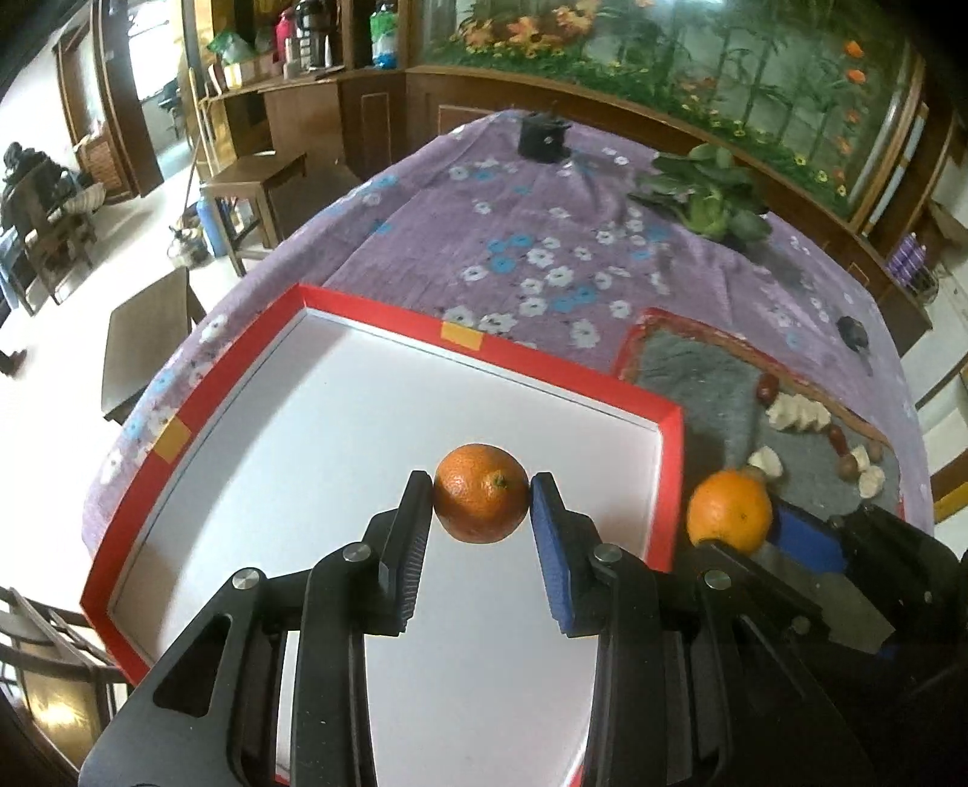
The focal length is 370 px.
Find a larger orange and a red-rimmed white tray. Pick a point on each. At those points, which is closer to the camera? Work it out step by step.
Larger orange: at (478, 485), depth ~ 11.1 cm
Red-rimmed white tray: at (304, 435), depth ~ 19.1 cm
Depths: 11.1 < 19.1
Answer: larger orange
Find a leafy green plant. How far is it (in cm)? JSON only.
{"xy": [714, 198], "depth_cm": 32.1}
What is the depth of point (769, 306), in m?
0.308
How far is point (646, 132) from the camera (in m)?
0.914
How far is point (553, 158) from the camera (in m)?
0.419
